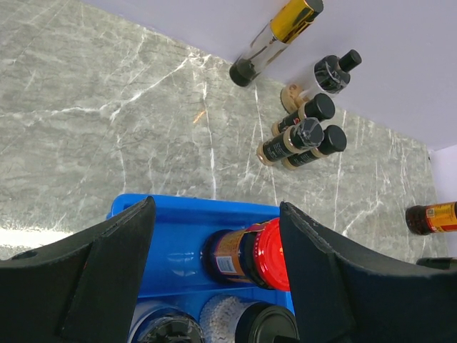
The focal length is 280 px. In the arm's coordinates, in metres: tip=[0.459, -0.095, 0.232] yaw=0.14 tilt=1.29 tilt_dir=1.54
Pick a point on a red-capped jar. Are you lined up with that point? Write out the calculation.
Red-capped jar: pixel (246, 255)
Where the gripper would land if it went straight down: (130, 244)
Error right in the image ≈ 0.082 m
Error up in the image ≈ -0.016 m
Image right, in the arm's axes = (cos(yaw), sin(yaw)) = (cos(0.14), sin(0.14)) = (0.990, 0.140)
Image up, in the arm's axes = (-sin(yaw), cos(yaw)) = (-0.140, 0.990)
Move = error right × image right + error up × image up = 0.082 × (0.990, 0.140) + (-0.016) × (-0.140, 0.990) = (0.083, -0.004) m
New position = tip + move = (0.459, -0.095) + (0.083, -0.004) = (0.542, -0.099) m
Length of the move = √(0.083² + (-0.004)²) = 0.083 m
Lined up (within 0.02 m)? 0.083 ≥ 0.02, so no
